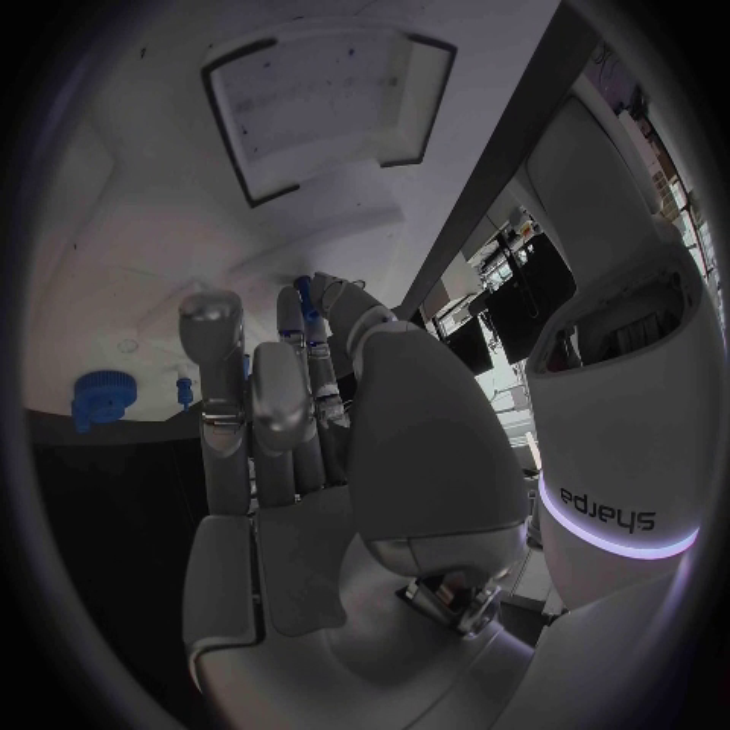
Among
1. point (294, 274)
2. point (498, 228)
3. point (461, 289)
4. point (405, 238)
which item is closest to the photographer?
point (294, 274)

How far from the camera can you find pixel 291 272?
0.374ft

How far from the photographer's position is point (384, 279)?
177mm

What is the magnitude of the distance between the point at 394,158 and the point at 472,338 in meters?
1.590

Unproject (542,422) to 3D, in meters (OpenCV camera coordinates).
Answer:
(0.188, 0.048, 0.159)

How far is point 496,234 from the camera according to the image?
30.47 inches

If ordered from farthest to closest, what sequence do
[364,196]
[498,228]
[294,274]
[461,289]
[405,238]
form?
[461,289] → [498,228] → [405,238] → [294,274] → [364,196]

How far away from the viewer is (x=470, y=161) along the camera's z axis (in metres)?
0.092

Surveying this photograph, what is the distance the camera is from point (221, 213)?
0.214 ft

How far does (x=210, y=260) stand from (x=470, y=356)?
5.349 ft

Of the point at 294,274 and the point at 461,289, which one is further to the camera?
the point at 461,289

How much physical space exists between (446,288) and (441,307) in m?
0.122

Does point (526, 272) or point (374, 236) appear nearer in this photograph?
point (374, 236)

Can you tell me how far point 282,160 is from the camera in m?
0.046

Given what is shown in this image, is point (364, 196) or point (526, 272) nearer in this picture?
point (364, 196)

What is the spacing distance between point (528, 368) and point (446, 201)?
0.167 metres

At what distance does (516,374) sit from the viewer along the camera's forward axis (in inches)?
116.52

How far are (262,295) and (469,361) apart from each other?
62.53 inches

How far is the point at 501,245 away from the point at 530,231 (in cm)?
16.2

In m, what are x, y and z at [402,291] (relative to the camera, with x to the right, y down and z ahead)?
(0.051, -0.071, 0.238)

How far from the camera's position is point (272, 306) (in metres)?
0.135

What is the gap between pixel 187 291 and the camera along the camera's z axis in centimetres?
8.4

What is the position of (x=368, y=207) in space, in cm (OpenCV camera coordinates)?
(0.5, -7.0, 10.2)
